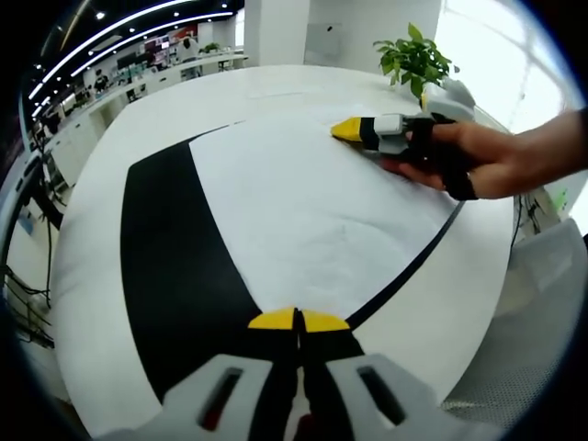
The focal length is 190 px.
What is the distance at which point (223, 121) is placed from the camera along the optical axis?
0.953 ft

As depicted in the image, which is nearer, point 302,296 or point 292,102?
point 302,296

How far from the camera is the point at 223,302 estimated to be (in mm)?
121

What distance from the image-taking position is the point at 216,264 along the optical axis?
0.139m

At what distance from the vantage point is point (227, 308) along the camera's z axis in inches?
4.69

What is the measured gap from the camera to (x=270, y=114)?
0.308 meters

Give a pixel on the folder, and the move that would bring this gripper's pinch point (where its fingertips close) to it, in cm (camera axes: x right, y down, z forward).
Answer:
(175,258), offset (-10.4, -2.7, 2.2)

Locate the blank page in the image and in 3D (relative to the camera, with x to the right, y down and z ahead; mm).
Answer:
(303, 203), at (7, -16, 176)

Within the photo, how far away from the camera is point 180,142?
24.7cm

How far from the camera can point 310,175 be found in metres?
0.200

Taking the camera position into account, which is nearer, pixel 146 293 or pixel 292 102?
pixel 146 293

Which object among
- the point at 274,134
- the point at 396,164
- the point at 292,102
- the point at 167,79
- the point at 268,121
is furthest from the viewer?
the point at 167,79

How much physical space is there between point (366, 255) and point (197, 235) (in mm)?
142

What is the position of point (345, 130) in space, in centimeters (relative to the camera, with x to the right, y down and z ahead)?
(6.1, -11.2, 21.6)

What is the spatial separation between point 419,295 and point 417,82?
2.701 feet

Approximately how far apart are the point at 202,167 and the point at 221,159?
0.026 metres

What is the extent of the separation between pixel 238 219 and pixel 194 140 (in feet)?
0.606

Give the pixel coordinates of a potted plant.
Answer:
(415, 60)

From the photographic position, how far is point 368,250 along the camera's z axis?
5.83 inches

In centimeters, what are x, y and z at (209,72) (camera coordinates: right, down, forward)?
(-205.0, -349.3, 320.8)
